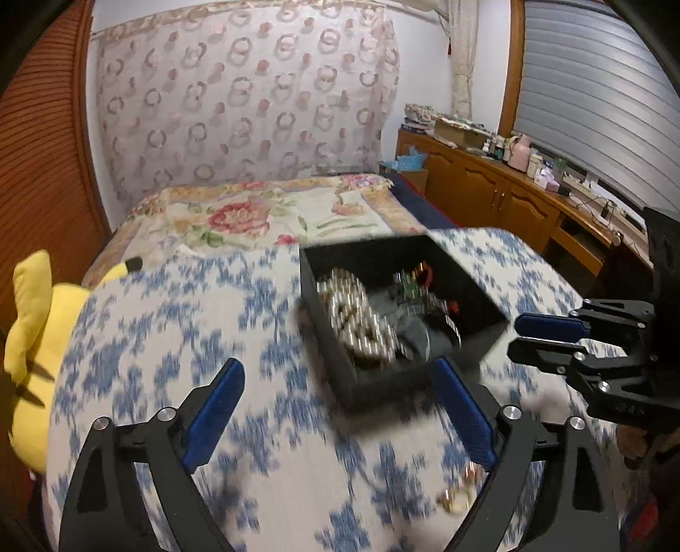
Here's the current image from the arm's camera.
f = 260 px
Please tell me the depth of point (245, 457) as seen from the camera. About 5.3 in from the camera.
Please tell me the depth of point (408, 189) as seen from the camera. About 49.6 in from the camera.
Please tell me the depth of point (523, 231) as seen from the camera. About 44.7 in from the camera.
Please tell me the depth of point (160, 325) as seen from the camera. About 8.1 in from the camera.
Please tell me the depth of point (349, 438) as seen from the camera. About 6.0 in from the camera.
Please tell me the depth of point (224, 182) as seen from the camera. About 68.7 in from the camera.
